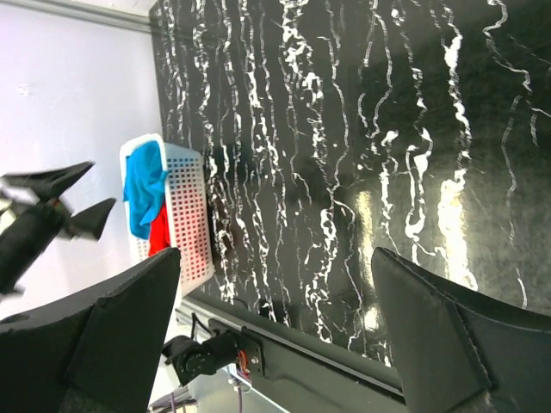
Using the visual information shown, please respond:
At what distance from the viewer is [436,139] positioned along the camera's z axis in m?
0.35

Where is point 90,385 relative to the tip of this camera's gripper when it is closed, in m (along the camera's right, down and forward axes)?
(-0.043, 0.022, -0.070)

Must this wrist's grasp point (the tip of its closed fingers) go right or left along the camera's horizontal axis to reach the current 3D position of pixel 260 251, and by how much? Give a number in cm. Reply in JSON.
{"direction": "left", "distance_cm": 3.2}

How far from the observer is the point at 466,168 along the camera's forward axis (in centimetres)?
32.9

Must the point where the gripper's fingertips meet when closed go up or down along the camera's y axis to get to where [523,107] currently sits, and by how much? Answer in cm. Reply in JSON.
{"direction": "up", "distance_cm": 10.8}

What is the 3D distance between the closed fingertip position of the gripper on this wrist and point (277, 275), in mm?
440

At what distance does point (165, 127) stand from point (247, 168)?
0.36 m

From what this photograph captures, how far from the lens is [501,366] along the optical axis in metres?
0.06

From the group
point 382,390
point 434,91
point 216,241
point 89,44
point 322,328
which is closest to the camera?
point 434,91

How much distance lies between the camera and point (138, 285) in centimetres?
10.5

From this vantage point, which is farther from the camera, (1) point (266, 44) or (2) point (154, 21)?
(2) point (154, 21)

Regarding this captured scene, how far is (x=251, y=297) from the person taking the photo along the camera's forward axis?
64.8cm

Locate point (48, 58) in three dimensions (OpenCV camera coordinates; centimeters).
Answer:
(-51.3, -33.9, 74.3)

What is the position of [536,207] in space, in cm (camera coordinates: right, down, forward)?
(22.4, -0.2, 28.9)

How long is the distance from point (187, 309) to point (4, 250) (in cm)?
49.6

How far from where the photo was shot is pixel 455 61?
324 millimetres

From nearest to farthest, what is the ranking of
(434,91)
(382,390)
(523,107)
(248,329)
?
(523,107) < (434,91) < (382,390) < (248,329)

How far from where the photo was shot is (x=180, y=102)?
77.1cm

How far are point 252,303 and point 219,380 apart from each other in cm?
27.9

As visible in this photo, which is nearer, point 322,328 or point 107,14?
point 322,328

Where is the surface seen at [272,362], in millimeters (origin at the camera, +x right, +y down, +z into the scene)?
(-12, 281, 619)

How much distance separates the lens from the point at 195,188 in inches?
27.64

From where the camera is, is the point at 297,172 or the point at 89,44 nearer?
the point at 297,172

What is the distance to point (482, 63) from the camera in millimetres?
307

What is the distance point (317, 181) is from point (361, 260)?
126 millimetres

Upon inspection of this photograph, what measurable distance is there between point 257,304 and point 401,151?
1.300 ft

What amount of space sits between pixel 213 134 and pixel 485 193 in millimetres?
503
